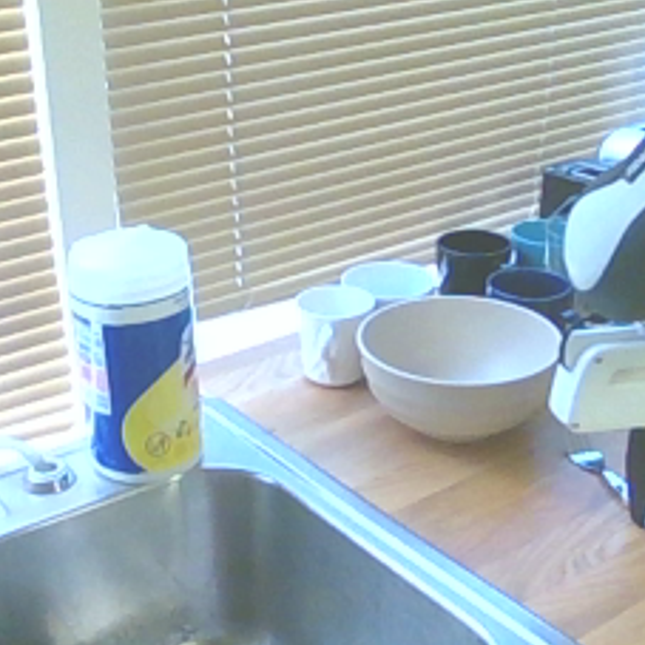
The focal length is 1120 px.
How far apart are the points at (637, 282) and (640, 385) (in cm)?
18.3
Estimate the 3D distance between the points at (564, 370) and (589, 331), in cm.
3.6
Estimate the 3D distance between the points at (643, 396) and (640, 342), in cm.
4.6
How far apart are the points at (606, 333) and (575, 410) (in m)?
0.062
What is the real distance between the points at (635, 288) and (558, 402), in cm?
18.2
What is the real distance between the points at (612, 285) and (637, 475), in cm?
27.6
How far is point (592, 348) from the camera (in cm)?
83.0
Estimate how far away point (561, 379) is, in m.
0.853
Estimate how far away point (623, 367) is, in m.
0.841
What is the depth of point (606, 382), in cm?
84.4
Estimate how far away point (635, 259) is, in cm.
68.1
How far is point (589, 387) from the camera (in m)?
0.840
